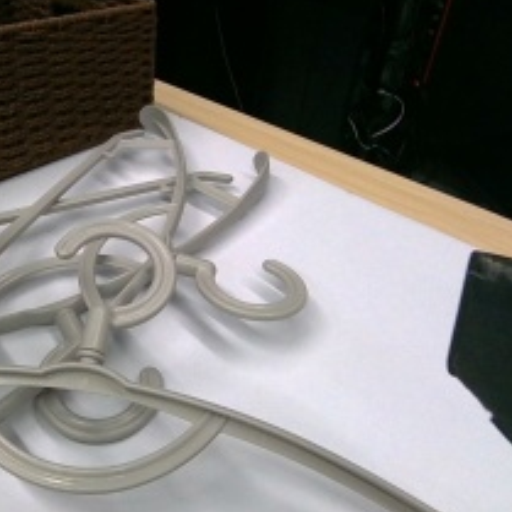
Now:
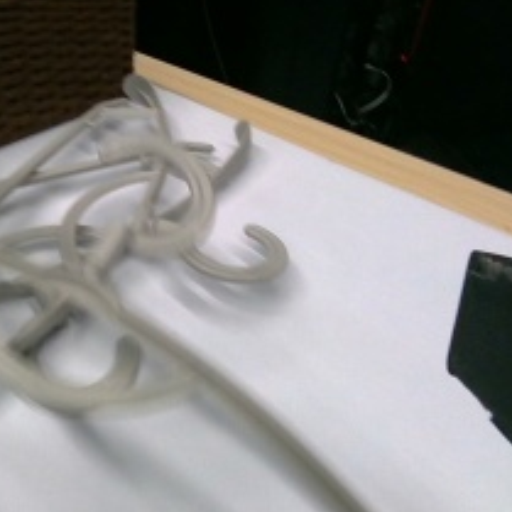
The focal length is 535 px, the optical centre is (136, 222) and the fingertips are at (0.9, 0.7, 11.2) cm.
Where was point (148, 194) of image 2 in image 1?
[166, 227]
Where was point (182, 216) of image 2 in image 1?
[200, 250]
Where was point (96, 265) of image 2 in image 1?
[117, 298]
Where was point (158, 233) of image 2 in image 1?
[176, 267]
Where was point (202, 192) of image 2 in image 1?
[220, 223]
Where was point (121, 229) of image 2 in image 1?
[140, 261]
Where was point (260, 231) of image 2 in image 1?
[280, 267]
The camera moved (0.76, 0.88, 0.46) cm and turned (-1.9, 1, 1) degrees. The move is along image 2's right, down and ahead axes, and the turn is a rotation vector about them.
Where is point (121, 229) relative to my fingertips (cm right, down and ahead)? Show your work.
Same point in image 1: (140, 261)
Lens distortion: small
With the camera's turn undone = (140, 261) rotated by (1.9, -1, -1) degrees = (131, 243)
Parallax in y = 243 - 229 = 14 px
Pixels from centre = 243 - 222 = 21 px
Depth = (focal length * move down - pixels from centre * move ahead) / parallax = (535 * 0.88 - 21 * 0.46) / 14 = (470.8 - 9.66) / 14 = 461.14 / 14 = 32.9 cm
Right of the camera = (x - centre x) * depth / focal length = (121 - 136) * 32.9 / 535 = -0.9 cm
Down from the camera = (y - centre y) * depth / focal length = (229 - 222) * 32.9 / 535 = 0.4 cm
From the fingertips = (right, down, depth) - fingertips = (-0.9, 0.4, 32.9) - (0.9, 0.7, 11.2) = (-1.8, -0.3, 21.7) cm
Between the fingers? no
